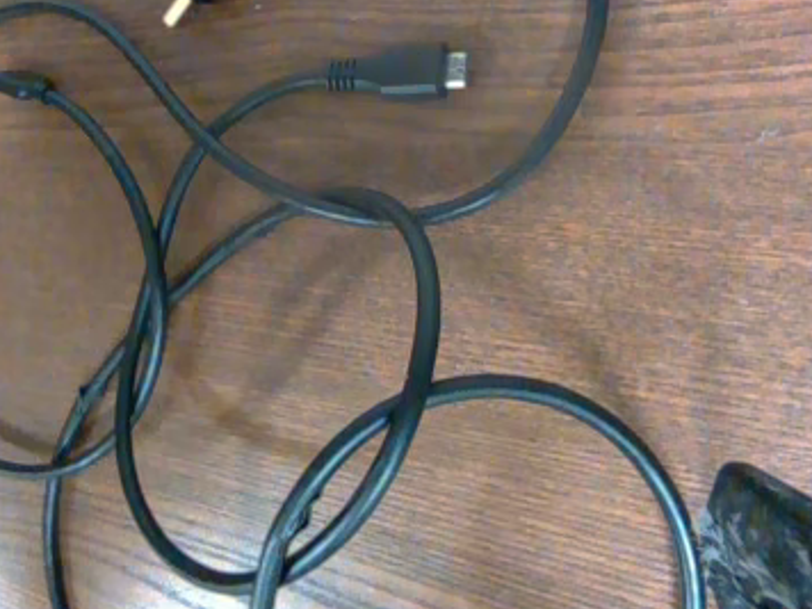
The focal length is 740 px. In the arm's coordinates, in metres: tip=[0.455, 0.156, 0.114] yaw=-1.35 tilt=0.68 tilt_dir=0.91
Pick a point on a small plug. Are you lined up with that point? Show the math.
Small plug: pixel (418, 71)
Going straight down, the gripper lands at: (535, 408)
Offset right in the picture ≈ -0.031 m
Offset up in the picture ≈ 0.093 m
Picture right, in the arm's axes = (cos(yaw), sin(yaw)) = (cos(-1.35), sin(-1.35)) = (0.219, -0.976)
Picture up, in the arm's axes = (-sin(yaw), cos(yaw)) = (0.976, 0.219)
Move = offset right × picture right + offset up × picture up = -0.031 × (0.219, -0.976) + 0.093 × (0.976, 0.219) = (0.084, 0.051) m
New position = tip + move = (0.455, 0.156) + (0.084, 0.051) = (0.539, 0.207) m
Length of the move = √(0.084² + 0.051²) = 0.098 m
Lined up (within 0.02 m)? 0.098 ≥ 0.02, so no
